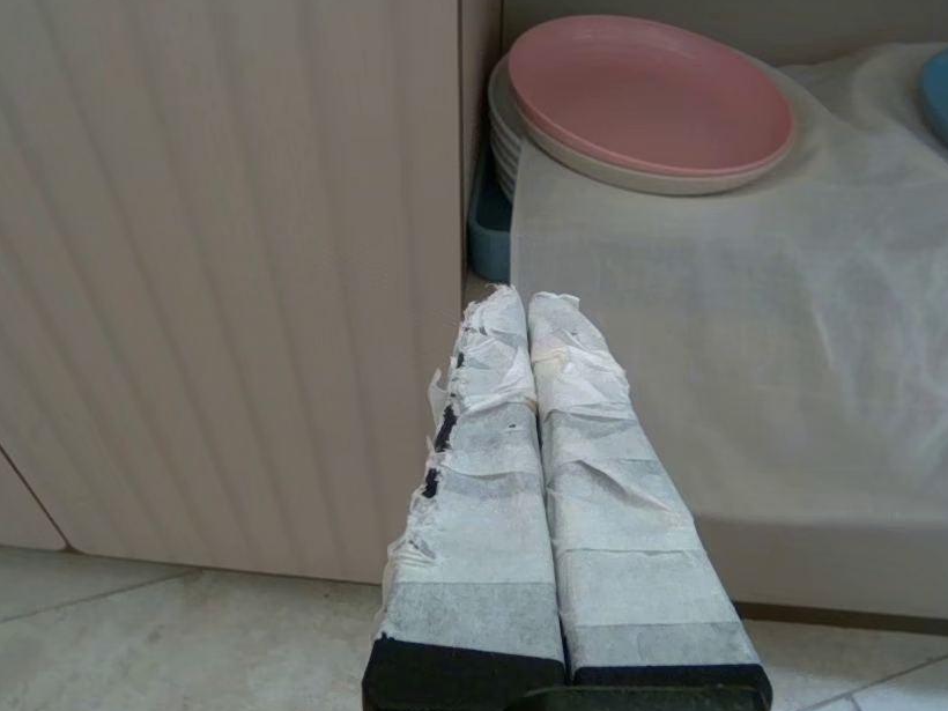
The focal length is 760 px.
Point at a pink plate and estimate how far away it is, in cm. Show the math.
Position in the image: (643, 93)
Opposite edges: (508, 65), (794, 129)
Apparent span = √((794 - 508)² + (129 - 65)²) = 293 px
Physical span ≈ 20.1 cm
Distance = focal length · physical span / apparent span = 760 · 20.1 / 293 = 52.1 cm
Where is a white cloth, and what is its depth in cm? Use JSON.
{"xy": [905, 330], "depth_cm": 48.7}
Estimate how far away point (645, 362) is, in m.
0.522
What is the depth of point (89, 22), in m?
0.380
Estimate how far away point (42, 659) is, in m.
0.766
